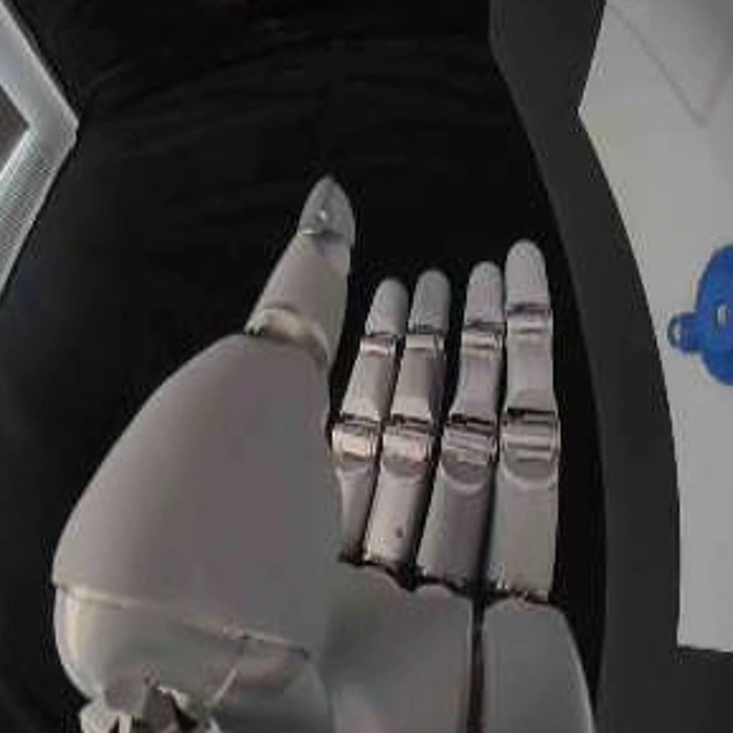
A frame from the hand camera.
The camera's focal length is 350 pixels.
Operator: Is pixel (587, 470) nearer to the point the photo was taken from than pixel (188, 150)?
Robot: yep
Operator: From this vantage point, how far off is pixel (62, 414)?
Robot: 71.3 centimeters
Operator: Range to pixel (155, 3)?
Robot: 82.3 centimeters
